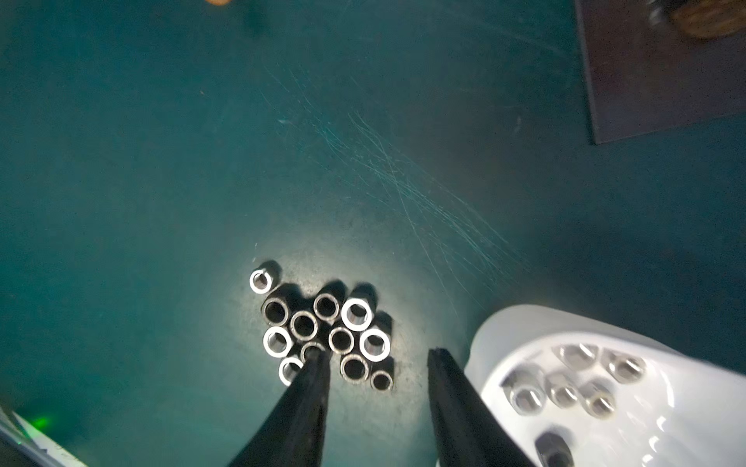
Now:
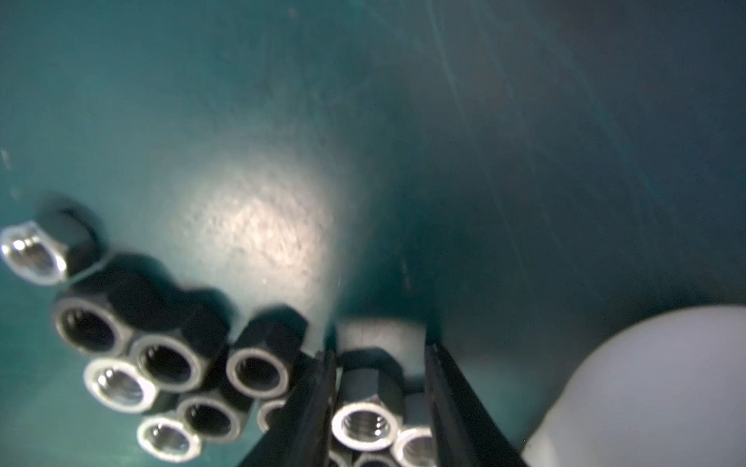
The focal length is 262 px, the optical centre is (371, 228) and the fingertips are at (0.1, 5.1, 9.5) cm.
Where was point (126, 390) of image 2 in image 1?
[278, 347]
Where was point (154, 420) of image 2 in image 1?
[287, 360]
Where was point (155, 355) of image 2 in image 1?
[299, 321]
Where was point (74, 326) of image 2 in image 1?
[270, 309]
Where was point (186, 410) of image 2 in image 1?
[304, 350]
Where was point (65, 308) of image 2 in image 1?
[269, 302]
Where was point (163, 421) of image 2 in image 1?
[291, 359]
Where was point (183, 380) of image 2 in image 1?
[310, 333]
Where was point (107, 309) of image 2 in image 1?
[284, 302]
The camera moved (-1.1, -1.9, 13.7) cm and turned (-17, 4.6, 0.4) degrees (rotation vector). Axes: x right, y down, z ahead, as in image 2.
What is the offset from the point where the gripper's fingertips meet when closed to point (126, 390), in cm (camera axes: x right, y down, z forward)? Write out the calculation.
In image 1: (278, 347)
Lens distortion: small
With the camera's turn undone = (278, 347) rotated by (17, -4.6, -0.4) degrees = (263, 265)
Parallax in x = 263 - 126 = 137 px
Pixels from centre = 263 - 371 = -108 px
Depth = (focal length · move right - pixels from centre · move ahead) / parallax = (262 · (-1.1) - (-108) · 13.7) / 137 = (-288.2 - (-1479.6)) / 137 = 1191.4 / 137 = 8.7 cm
Right of the camera ≈ -8.1 cm
Down from the camera ≈ 5.1 cm
From the fingertips = (right, down, depth) - fingertips = (-8.1, 5.1, 8.7) - (0.1, 5.1, 9.5) = (-8.2, 0.0, -0.8) cm
Would closing now pinch that exact spot? no
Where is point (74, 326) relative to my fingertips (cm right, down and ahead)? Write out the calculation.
In image 1: (270, 309)
Lens distortion: small
With the camera's turn undone = (270, 309) rotated by (17, -4.6, -0.4) degrees = (251, 231)
Parallax in x = 251 - 74 = 177 px
Pixels from centre = 251 - 371 = -120 px
Depth = (focal length · move right - pixels from centre · move ahead) / parallax = (262 · (-1.1) - (-120) · 13.7) / 177 = (-288.2 - (-1644)) / 177 = 1355.8 / 177 = 7.7 cm
Right of the camera ≈ -8.8 cm
Down from the camera ≈ 2.7 cm
From the fingertips = (right, down, depth) - fingertips = (-8.8, 2.7, 7.7) - (0.1, 5.1, 9.5) = (-8.9, -2.4, -1.8) cm
Would closing now pinch that exact spot? no
